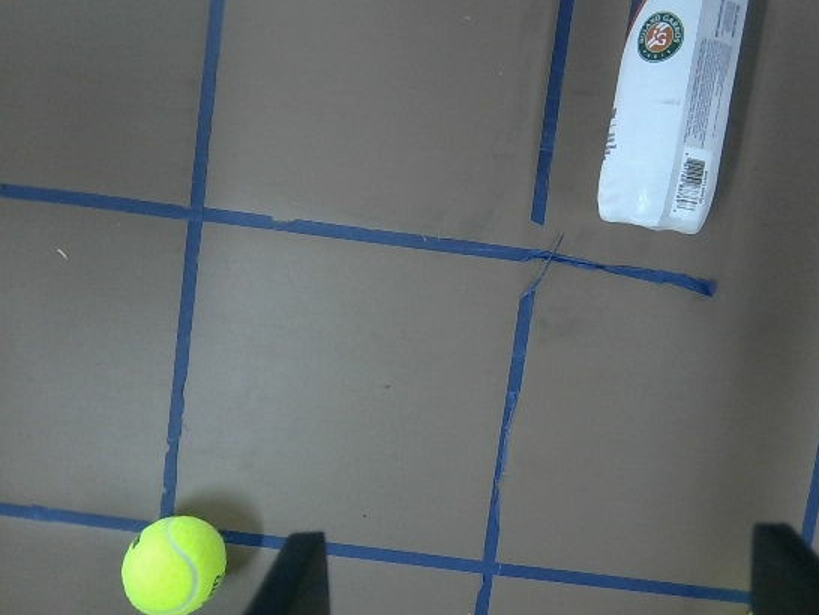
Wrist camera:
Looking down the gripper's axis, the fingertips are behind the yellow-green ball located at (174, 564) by 28.7 cm.
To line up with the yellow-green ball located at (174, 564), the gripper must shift left.
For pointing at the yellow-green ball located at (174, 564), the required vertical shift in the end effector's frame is down.
